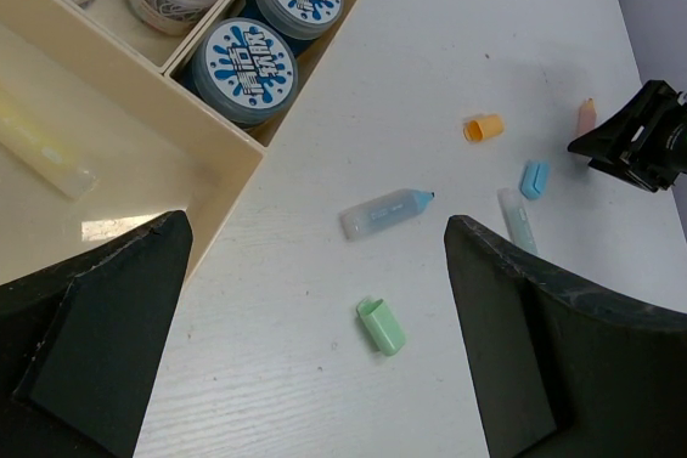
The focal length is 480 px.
- which way to nudge the arm for the tray located at (99, 57), left or right
(a) right
(b) left
- b
